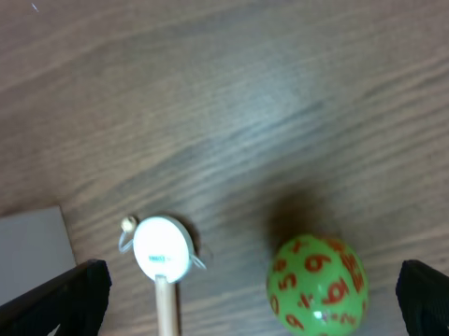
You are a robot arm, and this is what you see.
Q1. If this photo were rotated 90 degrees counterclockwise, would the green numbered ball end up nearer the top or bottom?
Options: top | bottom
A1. top

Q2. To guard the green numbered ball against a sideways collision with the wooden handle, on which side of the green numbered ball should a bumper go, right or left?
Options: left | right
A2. left

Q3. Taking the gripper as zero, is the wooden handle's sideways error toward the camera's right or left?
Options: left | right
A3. left

